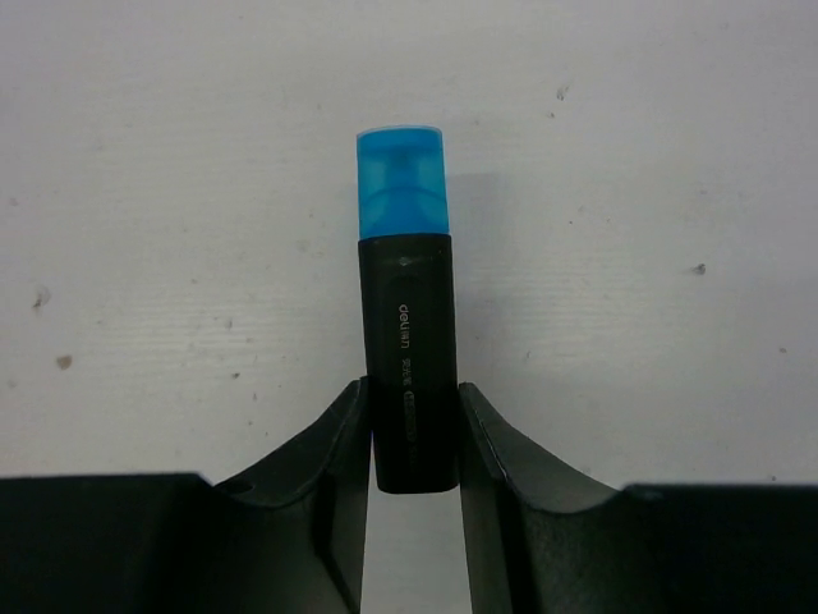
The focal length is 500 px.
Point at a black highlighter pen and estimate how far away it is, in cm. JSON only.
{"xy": [404, 248], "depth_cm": 13.5}
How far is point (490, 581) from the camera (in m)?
0.08
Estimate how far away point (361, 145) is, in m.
0.14
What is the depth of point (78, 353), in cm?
20.1
